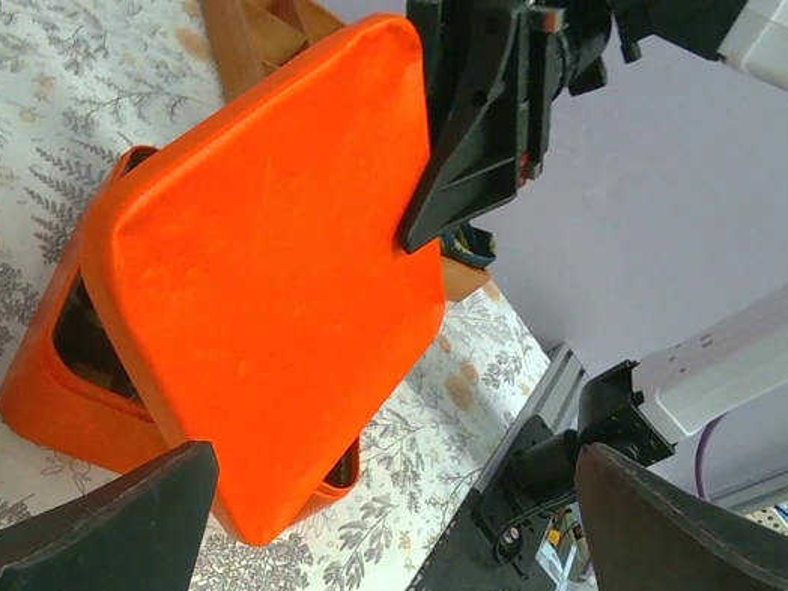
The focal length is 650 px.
Query: What direction, left or right, puts the gripper in line with the orange lid?
Result: left
Query: Along the gripper's pointing direction, how far is the fingertip plane from the orange lid? No need to be exact. Write numbers in words.
Result: one hundred one millimetres
